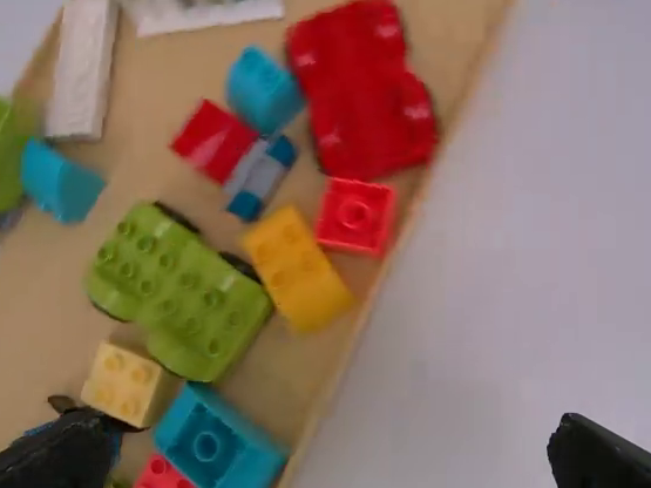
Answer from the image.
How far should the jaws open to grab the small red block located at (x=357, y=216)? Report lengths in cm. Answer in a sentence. The small red block located at (x=357, y=216) has a width of 3 centimetres.
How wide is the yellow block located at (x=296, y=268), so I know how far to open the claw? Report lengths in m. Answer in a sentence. The span of the yellow block located at (x=296, y=268) from edge to edge is 0.03 metres.
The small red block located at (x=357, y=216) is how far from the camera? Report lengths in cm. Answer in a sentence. The small red block located at (x=357, y=216) is at a depth of 21 centimetres.
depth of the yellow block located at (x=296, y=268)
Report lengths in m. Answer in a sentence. Relative to the camera, the yellow block located at (x=296, y=268) sits at a depth of 0.21 metres.
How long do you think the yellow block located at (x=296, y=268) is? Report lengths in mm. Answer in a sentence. The overall length of the yellow block located at (x=296, y=268) works out to 60 millimetres.
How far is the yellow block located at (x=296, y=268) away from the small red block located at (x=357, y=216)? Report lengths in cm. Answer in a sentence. Going straight from the yellow block located at (x=296, y=268) to the small red block located at (x=357, y=216) covers 4 centimetres.
